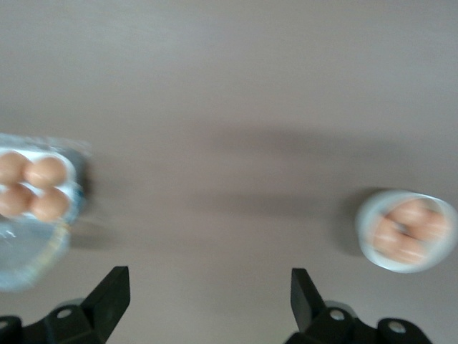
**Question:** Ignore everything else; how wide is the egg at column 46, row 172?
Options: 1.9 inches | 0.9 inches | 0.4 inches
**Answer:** 1.9 inches

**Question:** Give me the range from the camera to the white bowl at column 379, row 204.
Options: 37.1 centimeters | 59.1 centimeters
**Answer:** 37.1 centimeters

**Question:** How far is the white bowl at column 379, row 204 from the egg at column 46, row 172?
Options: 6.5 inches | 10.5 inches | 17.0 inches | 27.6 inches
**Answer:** 17.0 inches

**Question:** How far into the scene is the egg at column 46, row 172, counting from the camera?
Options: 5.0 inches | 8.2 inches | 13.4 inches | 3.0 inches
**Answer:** 13.4 inches

